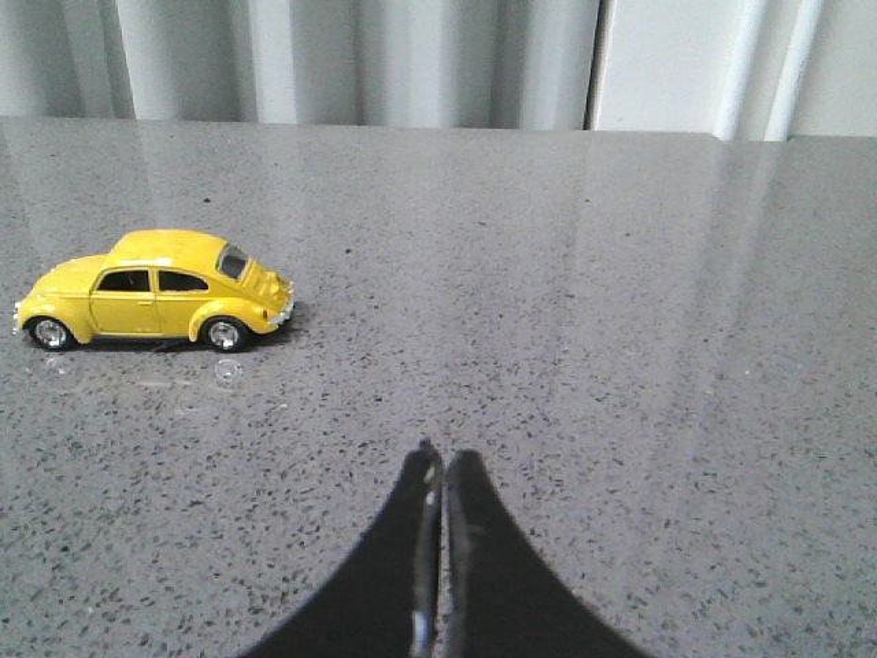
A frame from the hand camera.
Any idea how wide the beetle at (154, 291) is?
48 millimeters
Along the viewing direction, how far away is the beetle at (154, 291)?
272 millimeters
